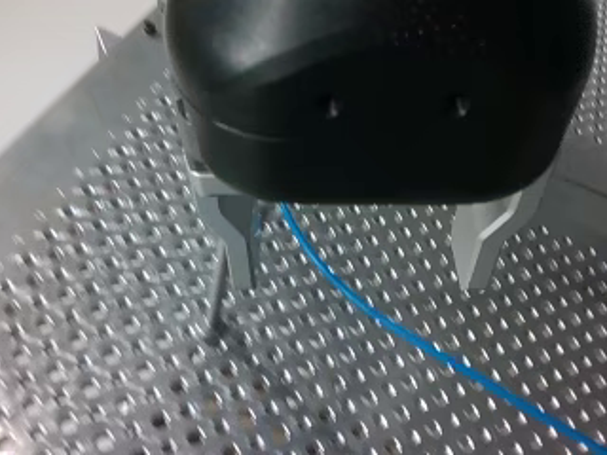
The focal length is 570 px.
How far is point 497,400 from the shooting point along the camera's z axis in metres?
0.35

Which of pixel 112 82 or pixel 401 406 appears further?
pixel 112 82

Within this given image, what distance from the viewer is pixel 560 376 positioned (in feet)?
1.21

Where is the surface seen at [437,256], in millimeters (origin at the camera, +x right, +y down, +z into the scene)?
(95, 21, 405)

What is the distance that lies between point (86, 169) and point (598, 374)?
363mm

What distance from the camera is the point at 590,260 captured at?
0.44 meters

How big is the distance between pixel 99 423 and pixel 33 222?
13.3 cm

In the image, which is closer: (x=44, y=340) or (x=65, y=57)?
(x=44, y=340)

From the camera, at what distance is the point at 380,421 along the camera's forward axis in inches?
12.90

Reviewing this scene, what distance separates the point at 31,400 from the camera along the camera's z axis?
29.4 cm

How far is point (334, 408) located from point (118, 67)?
0.30 m

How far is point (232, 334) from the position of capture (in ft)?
1.11

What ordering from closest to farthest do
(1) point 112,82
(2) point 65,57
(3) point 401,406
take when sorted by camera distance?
(3) point 401,406, (1) point 112,82, (2) point 65,57

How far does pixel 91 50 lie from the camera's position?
19.27 inches

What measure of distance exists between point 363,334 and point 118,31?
0.36 m

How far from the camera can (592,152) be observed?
516 millimetres

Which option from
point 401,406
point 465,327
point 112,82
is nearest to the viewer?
point 401,406

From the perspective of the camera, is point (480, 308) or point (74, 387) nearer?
point (74, 387)

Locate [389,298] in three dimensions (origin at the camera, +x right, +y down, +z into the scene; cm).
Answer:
(5.7, 4.7, 37.5)

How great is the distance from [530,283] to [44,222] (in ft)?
1.07

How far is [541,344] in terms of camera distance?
0.38 m

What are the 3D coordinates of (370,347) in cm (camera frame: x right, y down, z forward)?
(4.2, 7.5, 35.3)

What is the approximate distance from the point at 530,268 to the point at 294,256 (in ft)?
0.58
